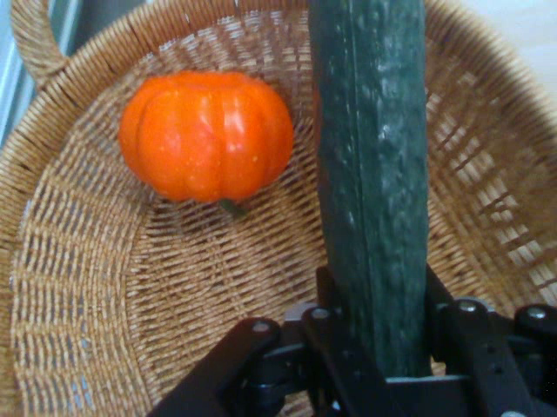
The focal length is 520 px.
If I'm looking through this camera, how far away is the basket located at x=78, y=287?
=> Roughly 0.281 m.
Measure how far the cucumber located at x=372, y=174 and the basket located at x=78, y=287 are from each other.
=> 0.197 m
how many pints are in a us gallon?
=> there are 8 pints in a us gallon.
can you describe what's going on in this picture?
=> a black gripper is holding a long dark green cucumber over a tan woven basket. a small shiny orange pumpkin is sitting inside the basket, and there's a pale surface in the top right corner.
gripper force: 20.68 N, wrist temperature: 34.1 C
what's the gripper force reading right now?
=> the gripper force is 20.68 N.
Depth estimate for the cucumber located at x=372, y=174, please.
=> Estimated at 0.145 m.
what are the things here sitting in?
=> a tan woven basket
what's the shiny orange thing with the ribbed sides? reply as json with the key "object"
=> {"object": "pumpkin"}
